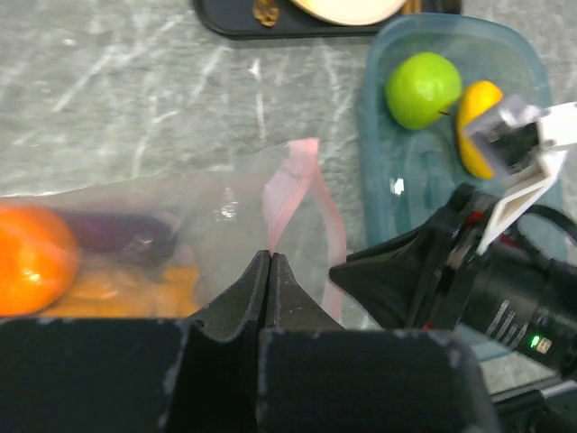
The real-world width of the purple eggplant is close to 40 mm.
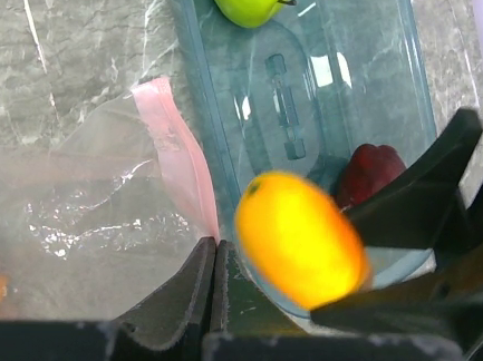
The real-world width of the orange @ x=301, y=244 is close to 54 mm.
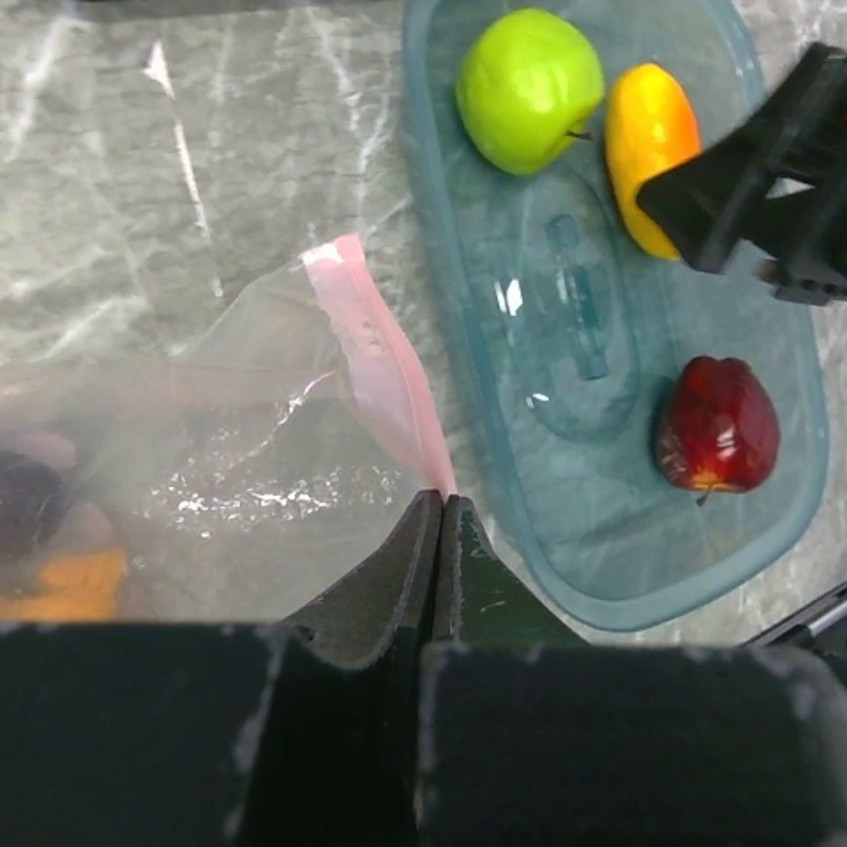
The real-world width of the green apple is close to 78 mm.
